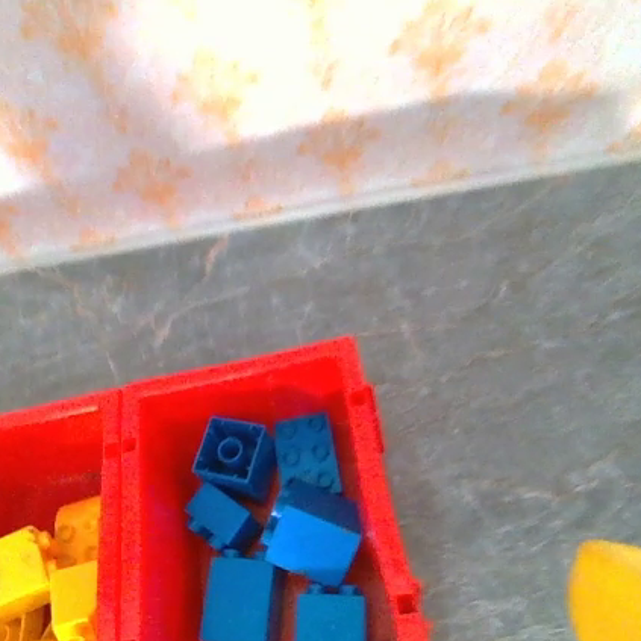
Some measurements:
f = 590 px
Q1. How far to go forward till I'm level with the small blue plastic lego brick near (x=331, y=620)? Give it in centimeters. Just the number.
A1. 11.7

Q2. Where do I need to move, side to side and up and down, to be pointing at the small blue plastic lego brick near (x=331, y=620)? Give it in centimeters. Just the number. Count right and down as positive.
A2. (+2.2, +15.5)

